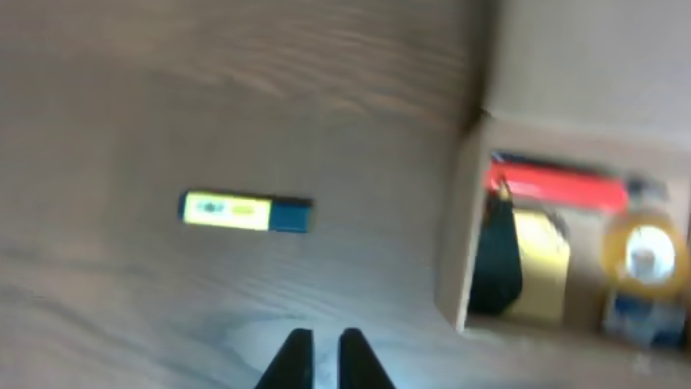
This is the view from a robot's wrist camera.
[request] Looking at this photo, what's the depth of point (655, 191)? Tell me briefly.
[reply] From the lens, point (655, 191) is about 36cm away.
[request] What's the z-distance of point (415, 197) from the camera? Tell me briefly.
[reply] The distance from the camera to point (415, 197) is 37cm.
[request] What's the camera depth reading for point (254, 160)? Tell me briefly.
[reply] Point (254, 160) sits 38cm from the camera.
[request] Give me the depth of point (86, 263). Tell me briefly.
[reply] Point (86, 263) lies at roughly 38cm from the camera.
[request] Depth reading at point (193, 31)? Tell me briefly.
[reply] Point (193, 31) sits 40cm from the camera.
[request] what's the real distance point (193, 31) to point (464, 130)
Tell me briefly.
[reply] The Euclidean distance from point (193, 31) to point (464, 130) measures 26cm.
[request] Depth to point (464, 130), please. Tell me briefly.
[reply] In camera coordinates, point (464, 130) has a depth of 38cm.
